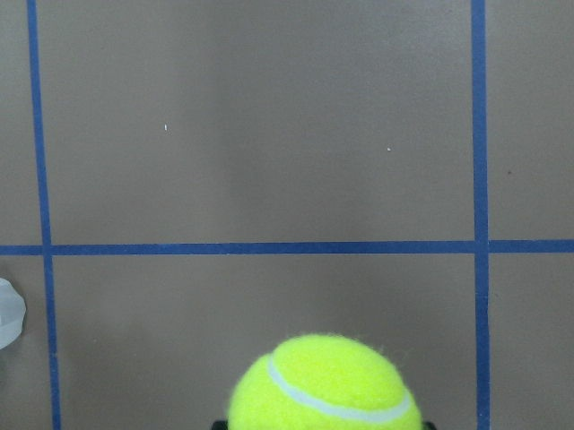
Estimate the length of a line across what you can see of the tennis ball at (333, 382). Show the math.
True size ~ 6.1 cm
Edge pixels: (239, 382), (402, 382)
Size in pixels = 402 - 239 = 163 px
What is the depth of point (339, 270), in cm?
34.9
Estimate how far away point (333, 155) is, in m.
0.346
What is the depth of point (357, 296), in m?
0.347
